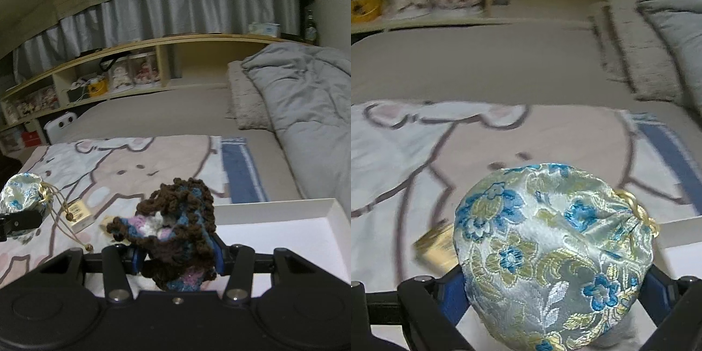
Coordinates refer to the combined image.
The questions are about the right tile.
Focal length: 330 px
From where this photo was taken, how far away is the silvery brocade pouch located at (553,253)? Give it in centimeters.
I'd say 11.5 centimeters.
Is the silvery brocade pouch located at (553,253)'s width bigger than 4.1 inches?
no
